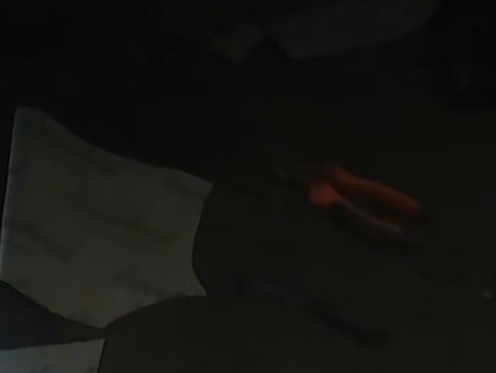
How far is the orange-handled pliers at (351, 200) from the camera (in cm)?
63.1
